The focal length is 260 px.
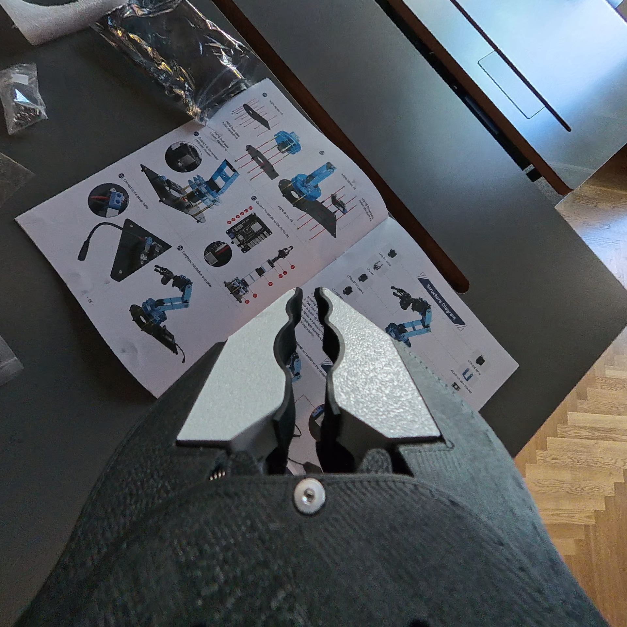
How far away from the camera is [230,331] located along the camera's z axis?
23.6cm

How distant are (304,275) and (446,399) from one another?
7.81 inches

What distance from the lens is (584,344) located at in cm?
29.4

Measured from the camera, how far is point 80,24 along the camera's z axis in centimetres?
26.7

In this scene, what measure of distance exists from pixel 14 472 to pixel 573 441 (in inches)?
83.02

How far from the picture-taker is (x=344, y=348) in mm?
92

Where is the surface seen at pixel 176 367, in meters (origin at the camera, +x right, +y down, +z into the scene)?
(-0.117, 0.046, 0.225)

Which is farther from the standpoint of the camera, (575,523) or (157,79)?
(575,523)

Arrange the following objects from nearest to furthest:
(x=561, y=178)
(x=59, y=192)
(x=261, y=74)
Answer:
(x=59, y=192) < (x=261, y=74) < (x=561, y=178)

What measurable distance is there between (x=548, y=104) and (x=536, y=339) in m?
1.088

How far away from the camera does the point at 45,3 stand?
0.270 m

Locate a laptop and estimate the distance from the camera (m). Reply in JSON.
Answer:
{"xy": [542, 51], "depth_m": 0.917}

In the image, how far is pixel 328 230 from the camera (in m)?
0.262

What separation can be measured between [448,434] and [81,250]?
12.14 inches

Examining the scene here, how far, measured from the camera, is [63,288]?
22.9cm

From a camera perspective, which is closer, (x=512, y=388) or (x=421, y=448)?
(x=421, y=448)

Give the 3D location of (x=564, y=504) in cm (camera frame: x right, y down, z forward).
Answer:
(129.2, 98.0, 135.3)

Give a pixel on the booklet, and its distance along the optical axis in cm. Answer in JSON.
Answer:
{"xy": [237, 237], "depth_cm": 24.9}

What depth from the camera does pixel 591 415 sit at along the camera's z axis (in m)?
1.454
